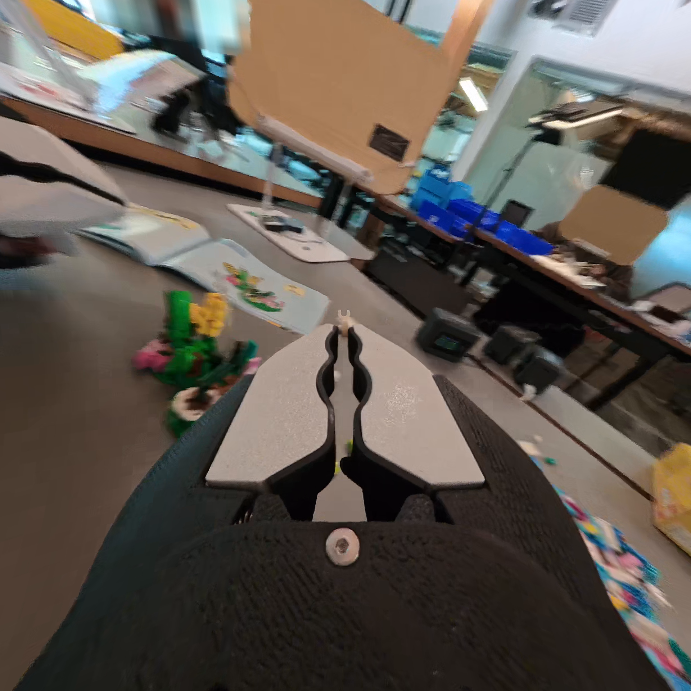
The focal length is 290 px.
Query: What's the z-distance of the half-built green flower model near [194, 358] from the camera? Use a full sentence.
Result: From the viewpoint of this photo, the half-built green flower model near [194, 358] is 20.1 cm away.
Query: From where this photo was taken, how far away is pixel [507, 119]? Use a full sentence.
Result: Pixel [507, 119] lies at roughly 330.8 cm from the camera.
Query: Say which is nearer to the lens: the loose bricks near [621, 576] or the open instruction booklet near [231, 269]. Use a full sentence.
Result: Depth-wise, of the loose bricks near [621, 576] and the open instruction booklet near [231, 269], the nearer is the loose bricks.
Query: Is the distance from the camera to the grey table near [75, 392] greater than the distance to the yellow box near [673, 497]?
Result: no
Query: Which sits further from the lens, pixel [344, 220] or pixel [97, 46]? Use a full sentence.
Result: Seen from the camera, of pixel [97, 46] and pixel [344, 220] the further one is pixel [344, 220].
